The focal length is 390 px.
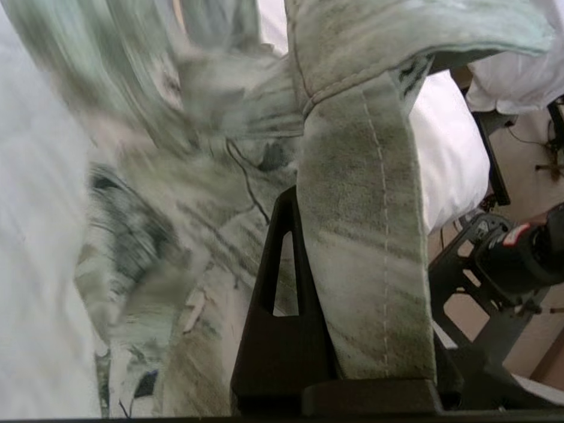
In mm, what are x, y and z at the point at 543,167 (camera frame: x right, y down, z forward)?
(1089, -184, 1605)

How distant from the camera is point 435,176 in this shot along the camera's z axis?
0.546 metres

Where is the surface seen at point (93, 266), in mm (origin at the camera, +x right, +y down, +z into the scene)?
(-172, 50, 350)

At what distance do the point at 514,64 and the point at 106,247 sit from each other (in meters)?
1.022

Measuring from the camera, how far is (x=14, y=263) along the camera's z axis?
0.333m

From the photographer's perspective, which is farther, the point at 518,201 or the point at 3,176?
the point at 518,201

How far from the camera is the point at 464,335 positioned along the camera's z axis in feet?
1.759

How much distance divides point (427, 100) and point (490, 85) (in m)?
0.624

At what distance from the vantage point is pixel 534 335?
4.718 ft

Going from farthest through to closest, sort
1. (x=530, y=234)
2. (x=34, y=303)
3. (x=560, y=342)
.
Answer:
1. (x=560, y=342)
2. (x=530, y=234)
3. (x=34, y=303)

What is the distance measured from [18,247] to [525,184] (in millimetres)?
1716

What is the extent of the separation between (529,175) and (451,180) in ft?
4.133

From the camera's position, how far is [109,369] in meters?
0.357

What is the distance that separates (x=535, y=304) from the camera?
20.84 inches

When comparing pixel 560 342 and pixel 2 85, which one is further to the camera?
pixel 560 342

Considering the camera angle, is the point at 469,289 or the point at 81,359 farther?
the point at 469,289

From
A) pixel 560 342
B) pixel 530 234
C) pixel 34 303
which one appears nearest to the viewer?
pixel 34 303

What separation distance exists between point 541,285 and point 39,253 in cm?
56.8

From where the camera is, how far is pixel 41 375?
33.5 cm

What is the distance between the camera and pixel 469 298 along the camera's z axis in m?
0.544

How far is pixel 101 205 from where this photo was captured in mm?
361

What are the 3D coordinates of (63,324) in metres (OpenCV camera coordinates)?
(-0.197, 0.102, 0.345)

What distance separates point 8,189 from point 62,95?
3.89 inches
